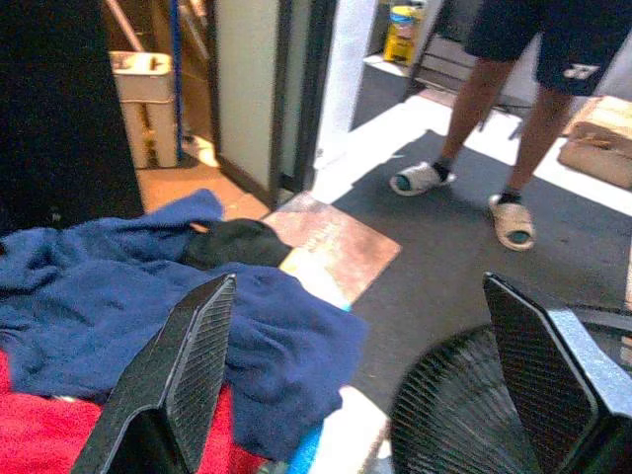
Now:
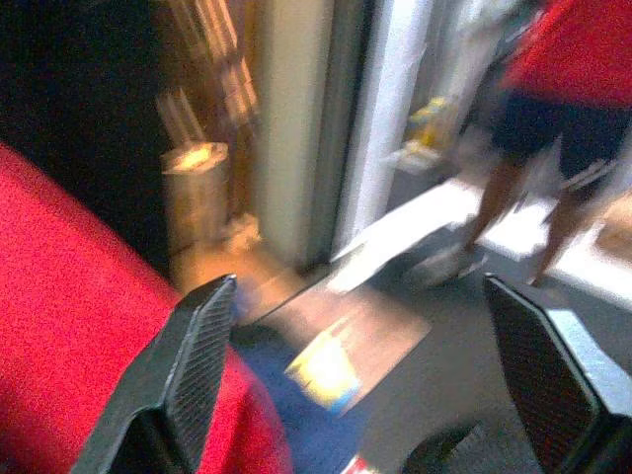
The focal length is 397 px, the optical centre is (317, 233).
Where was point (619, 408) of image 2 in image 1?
on the gripper
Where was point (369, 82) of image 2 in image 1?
out of view
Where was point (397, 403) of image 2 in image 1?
[381, 314]
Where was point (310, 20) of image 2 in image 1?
out of view
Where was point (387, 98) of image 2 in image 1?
out of view
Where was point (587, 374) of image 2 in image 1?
on the gripper
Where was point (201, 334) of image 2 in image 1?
on the gripper
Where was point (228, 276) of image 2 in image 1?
on the gripper
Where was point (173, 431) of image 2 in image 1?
on the gripper
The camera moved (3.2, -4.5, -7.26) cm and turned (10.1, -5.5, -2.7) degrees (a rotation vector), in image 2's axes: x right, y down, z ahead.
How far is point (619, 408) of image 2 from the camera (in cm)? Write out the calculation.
Same point in image 1: it moves with the camera, so can't triangulate
Depth by eye ≈ 6.3 cm
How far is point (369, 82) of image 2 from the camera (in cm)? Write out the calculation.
Same point in image 1: out of view, so can't triangulate
Depth by eye ≈ 95.4 cm
